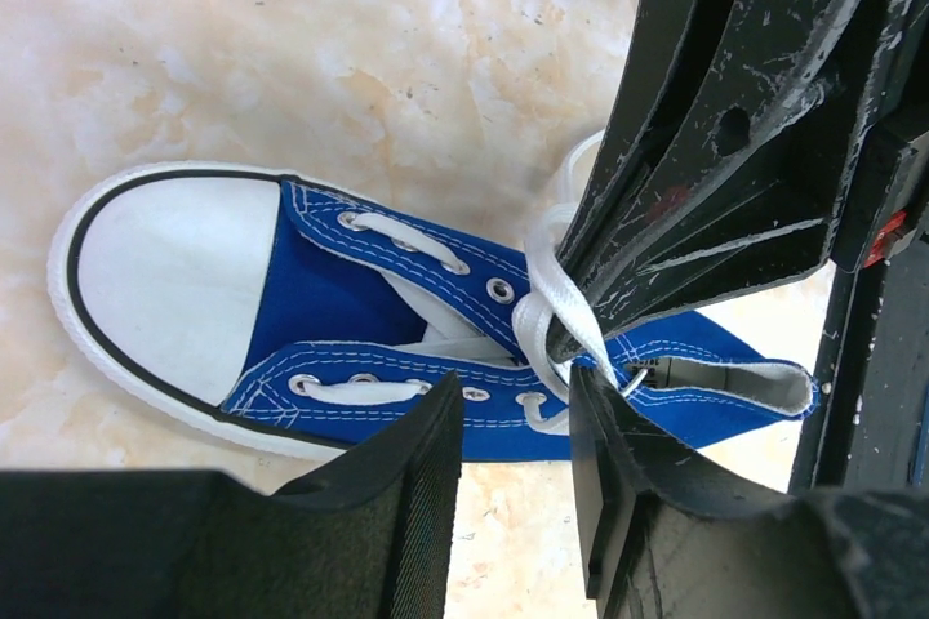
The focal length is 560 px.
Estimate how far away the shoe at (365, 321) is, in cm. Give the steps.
Physical span ≈ 24.1 cm
Edges: (49, 284), (808, 375)
Span in the image = √((808 − 49)² + (375 − 284)²) = 764 px
Distance = focal length × physical span / span in the image = 560 × 24.1 / 764 = 17.7 cm
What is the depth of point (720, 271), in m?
0.158
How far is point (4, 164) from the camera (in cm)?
17.1
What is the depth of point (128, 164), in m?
0.185
